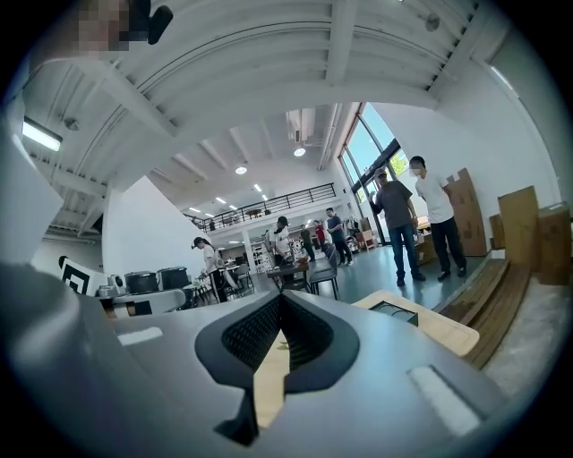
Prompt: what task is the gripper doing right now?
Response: No clear task is visible; the gripper is just pointed out at the room with nothing obviously held in it.

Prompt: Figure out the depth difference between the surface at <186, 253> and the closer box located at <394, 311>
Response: 3.0 m.

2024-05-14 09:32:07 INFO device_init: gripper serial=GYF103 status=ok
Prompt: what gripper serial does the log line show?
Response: The gripper serial is GYF103.

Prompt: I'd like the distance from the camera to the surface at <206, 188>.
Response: 6.7 m.

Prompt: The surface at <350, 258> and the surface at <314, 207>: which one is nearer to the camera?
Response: The surface at <350, 258>.

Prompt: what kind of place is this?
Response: It's a large indoor workspace with white walls, a high beamed ceiling and an upper level behind a railing.

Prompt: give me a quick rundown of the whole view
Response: A wide fisheye view looks past dark gripper jaws into a bright, high-ceilinged room. Two people stand on the right near tall windows and brown cardboard, and several more are around tables and chairs further back. A light wooden-looking board or tray sits just beyond the gripper.

